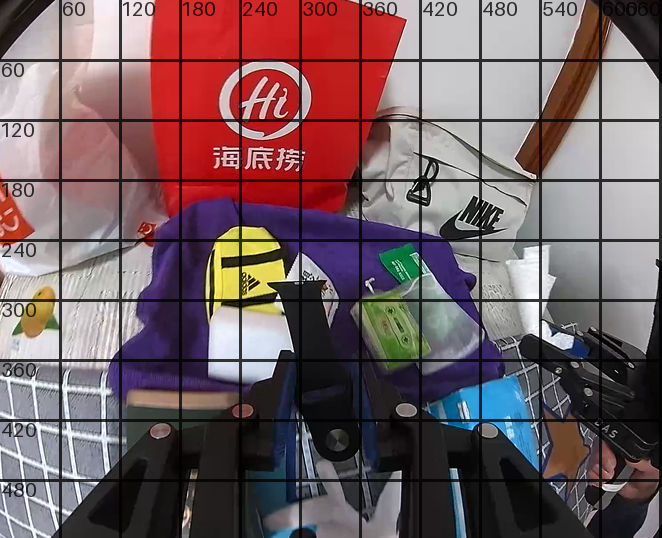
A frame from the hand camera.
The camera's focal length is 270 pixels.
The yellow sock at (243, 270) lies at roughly 24.9 cm from the camera.
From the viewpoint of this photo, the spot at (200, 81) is 18.2 cm away.
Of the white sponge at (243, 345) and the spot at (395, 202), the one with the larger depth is the spot at (395, 202).
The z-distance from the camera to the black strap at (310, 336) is 12.6 cm.
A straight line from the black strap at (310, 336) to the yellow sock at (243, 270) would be 14.6 cm long.
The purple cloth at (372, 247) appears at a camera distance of 33.9 cm.
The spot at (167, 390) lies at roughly 13.5 cm from the camera.
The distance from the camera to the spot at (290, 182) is 29.6 cm.
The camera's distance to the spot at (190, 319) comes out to 21.9 cm.
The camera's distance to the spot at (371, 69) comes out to 20.9 cm.
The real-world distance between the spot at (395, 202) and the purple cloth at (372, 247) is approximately 6.7 cm.
